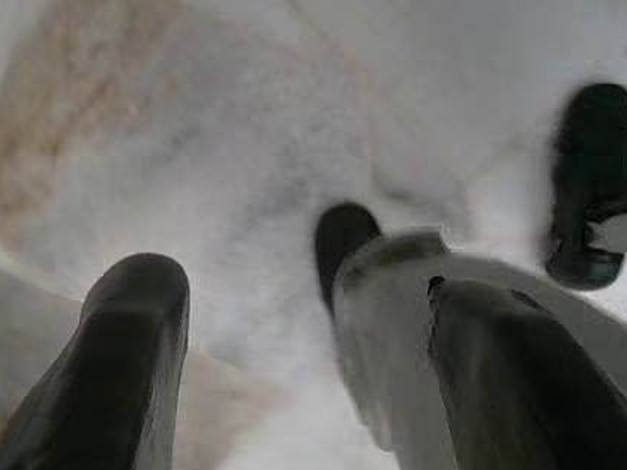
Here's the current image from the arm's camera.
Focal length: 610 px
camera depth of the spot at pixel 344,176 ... 60.9 centimetres
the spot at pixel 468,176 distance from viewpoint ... 61.9 centimetres
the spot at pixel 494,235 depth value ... 63.5 centimetres
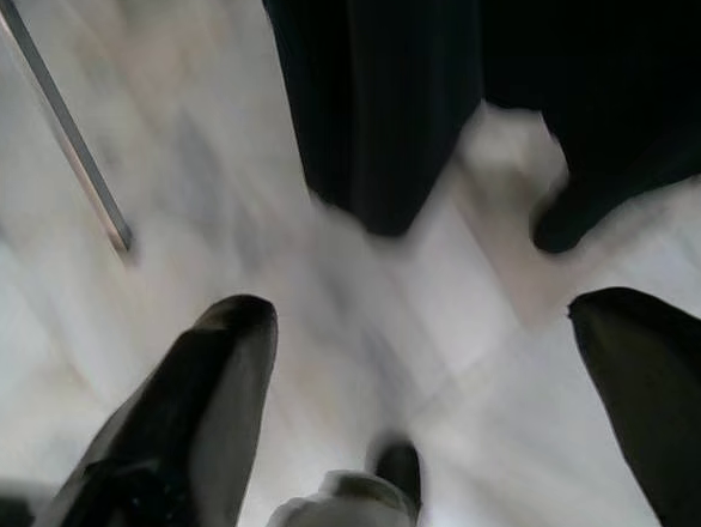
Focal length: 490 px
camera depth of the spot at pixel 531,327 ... 62.5 centimetres
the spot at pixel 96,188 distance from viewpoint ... 65.4 centimetres
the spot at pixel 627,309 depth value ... 8.6 centimetres
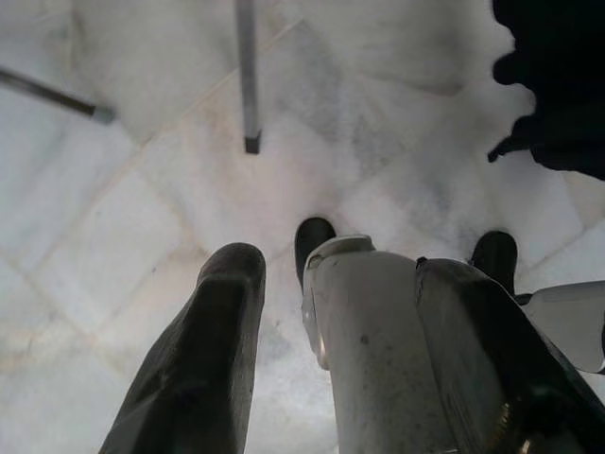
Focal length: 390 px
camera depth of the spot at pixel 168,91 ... 61.6 centimetres
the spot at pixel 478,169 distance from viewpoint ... 63.3 centimetres
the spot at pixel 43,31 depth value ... 60.9 centimetres
